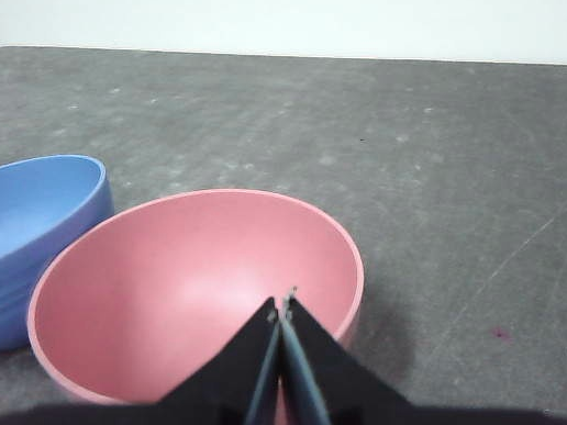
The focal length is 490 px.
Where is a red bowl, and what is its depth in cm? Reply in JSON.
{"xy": [146, 297], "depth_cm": 28.2}
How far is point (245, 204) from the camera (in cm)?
29.1
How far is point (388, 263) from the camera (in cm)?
34.0
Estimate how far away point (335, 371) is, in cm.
9.1
